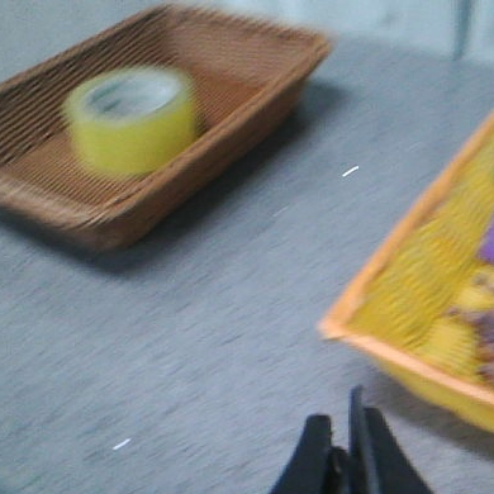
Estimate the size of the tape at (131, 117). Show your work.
Physical size ≈ 11.0 cm
Edge pixels: (69, 130), (193, 112)
Size in the image = √((193 - 69)² + (130 - 112)²) = 125 px
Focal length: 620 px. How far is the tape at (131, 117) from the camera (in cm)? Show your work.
Distance from the camera = focal length · physical size / size in the image = 620 · 11.0 / 125 = 54.6 cm
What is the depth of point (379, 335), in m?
0.386
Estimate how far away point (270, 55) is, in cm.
66.9
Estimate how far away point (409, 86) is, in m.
0.703
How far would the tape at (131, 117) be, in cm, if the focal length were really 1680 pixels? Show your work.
Distance from the camera = focal length · physical size / size in the image = 1680 · 11.0 / 125 = 147.8 cm
